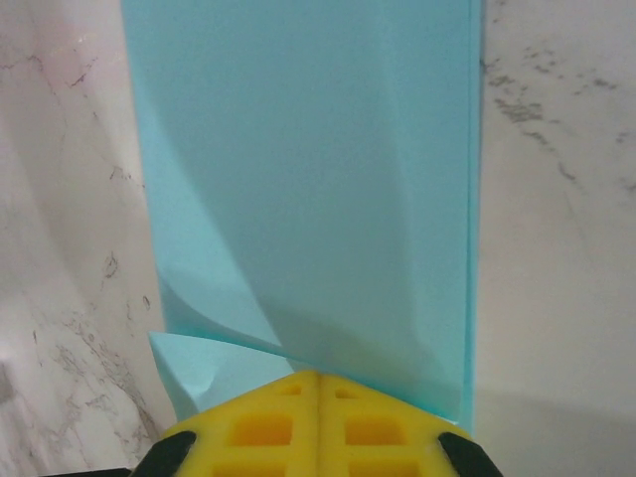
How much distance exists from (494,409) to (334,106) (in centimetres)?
6.5

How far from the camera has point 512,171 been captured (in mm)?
62

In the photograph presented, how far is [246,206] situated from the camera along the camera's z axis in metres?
0.101

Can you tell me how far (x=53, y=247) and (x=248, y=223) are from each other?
13.8cm

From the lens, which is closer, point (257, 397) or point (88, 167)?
point (257, 397)

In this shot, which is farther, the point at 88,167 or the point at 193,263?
the point at 88,167

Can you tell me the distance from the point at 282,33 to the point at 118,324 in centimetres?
12.7

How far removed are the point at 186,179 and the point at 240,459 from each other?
8.0 centimetres

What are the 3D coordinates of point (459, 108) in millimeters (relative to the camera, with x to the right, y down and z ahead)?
(24, -22, 65)

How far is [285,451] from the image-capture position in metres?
0.059

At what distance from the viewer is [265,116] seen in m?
0.092

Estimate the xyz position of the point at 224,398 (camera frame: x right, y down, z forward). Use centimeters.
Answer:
(-2.9, 4.8, 11.9)

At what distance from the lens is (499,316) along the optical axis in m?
0.067

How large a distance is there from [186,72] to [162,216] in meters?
0.044

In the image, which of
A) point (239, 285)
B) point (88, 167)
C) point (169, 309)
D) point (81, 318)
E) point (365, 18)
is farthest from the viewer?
point (81, 318)

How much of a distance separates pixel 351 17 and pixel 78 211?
141 mm

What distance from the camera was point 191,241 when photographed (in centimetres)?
11.8

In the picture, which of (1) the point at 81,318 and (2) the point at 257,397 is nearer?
(2) the point at 257,397

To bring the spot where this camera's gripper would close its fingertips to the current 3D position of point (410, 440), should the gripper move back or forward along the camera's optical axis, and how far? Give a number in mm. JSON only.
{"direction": "back", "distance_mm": 30}

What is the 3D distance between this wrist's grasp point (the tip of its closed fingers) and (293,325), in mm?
17

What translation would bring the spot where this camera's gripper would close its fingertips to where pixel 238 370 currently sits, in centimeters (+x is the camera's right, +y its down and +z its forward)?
(-2.3, 0.1, 2.0)

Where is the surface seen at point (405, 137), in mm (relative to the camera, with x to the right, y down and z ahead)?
(16, -19, 71)

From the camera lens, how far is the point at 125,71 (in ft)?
0.411

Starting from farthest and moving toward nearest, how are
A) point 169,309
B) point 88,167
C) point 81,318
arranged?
point 81,318 → point 88,167 → point 169,309

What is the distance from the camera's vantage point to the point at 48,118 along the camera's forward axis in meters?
0.167

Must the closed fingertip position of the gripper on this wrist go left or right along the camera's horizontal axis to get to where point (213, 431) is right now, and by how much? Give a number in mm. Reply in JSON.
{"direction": "left", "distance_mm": 18}

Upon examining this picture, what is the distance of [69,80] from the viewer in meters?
0.150
